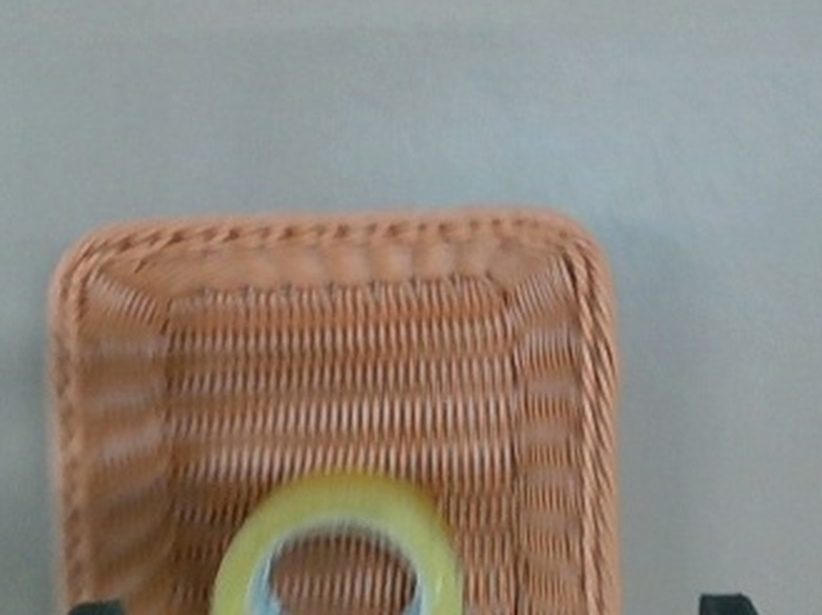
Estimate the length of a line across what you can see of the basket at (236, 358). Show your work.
Actual size ~ 24.1 cm
Edge pixels: (62, 542), (616, 532)
Size in pixels = sqrt((616 - 62)**2 + (542 - 532)**2) = 554 px
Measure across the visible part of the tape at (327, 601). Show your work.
Actual size ~ 11.2 cm
Edge pixels: (213, 601), (460, 601)
Size in pixels = 460 - 213 = 247 px
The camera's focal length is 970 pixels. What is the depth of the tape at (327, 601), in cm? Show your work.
Distance = focal length * actual size / size in pixels = 970 * 11.2 / 247 = 44.0 cm
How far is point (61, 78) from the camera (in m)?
0.468
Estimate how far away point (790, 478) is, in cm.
49.3
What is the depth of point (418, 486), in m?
0.481
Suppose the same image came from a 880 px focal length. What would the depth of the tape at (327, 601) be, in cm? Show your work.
Distance = focal length * actual size / size in pixels = 880 * 11.2 / 247 = 39.9 cm
